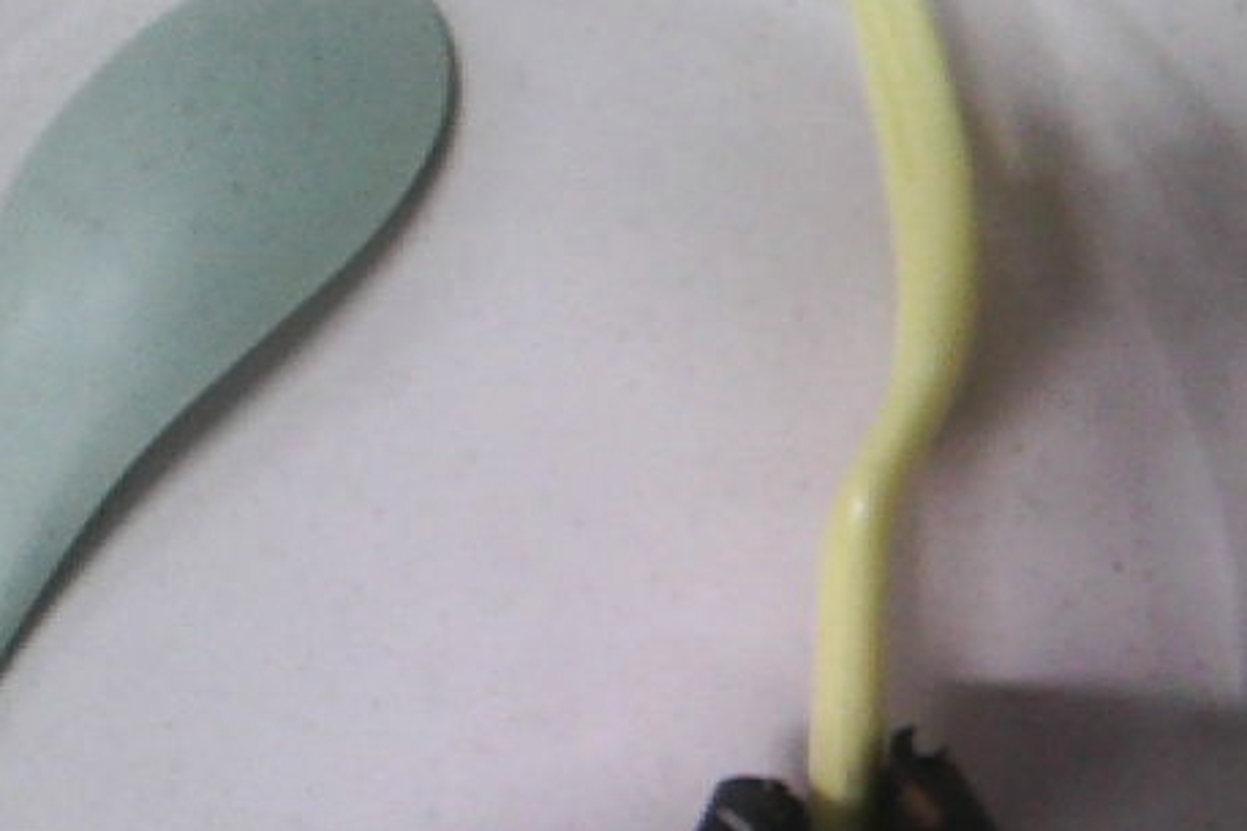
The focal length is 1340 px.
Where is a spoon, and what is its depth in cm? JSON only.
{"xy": [254, 137], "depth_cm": 13.7}
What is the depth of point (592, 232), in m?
0.14
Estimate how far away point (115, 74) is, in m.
0.14
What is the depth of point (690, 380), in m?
0.14
